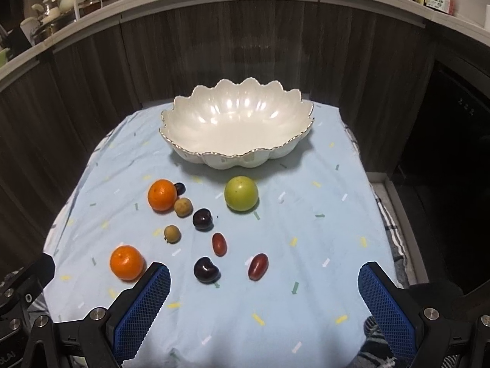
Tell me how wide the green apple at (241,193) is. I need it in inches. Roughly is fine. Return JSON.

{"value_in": 2}

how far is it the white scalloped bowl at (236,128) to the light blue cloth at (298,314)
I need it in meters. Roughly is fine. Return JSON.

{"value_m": 0.37}

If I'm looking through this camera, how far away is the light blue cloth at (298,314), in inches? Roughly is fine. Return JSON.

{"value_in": 9}

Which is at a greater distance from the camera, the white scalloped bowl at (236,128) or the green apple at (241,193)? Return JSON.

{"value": "white scalloped bowl"}

